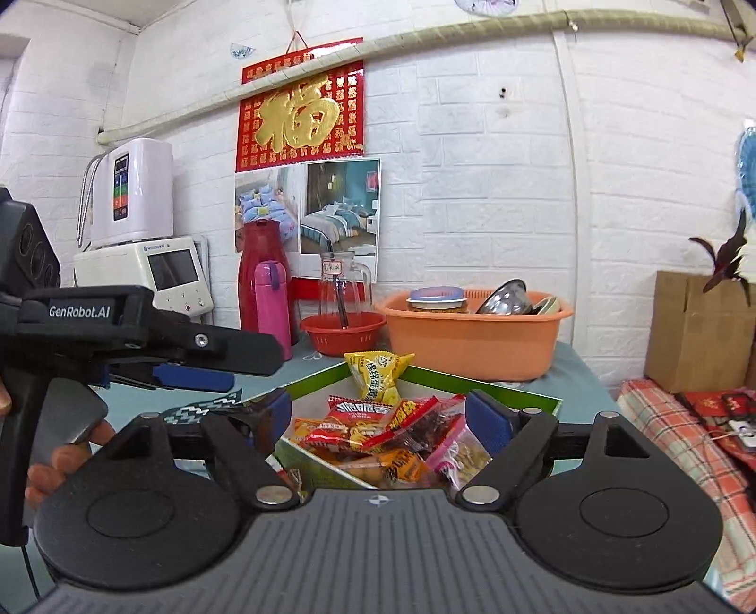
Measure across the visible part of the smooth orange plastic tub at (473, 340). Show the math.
Physical size ≈ 27.0 cm
Edge pixels: (385, 318), (555, 345)
Size in the image = √((555 − 385)² + (345 − 318)²) = 172 px
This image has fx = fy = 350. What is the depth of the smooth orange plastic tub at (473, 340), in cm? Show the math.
Depth = focal length × physical size ÷ size in the image = 350 × 27.0 ÷ 172 = 54.9 cm
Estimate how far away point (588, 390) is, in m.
0.460
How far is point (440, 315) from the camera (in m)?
0.496
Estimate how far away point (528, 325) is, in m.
0.474
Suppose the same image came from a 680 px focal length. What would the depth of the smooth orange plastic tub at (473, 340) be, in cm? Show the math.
Depth = focal length × physical size ÷ size in the image = 680 × 27.0 ÷ 172 = 106.7 cm
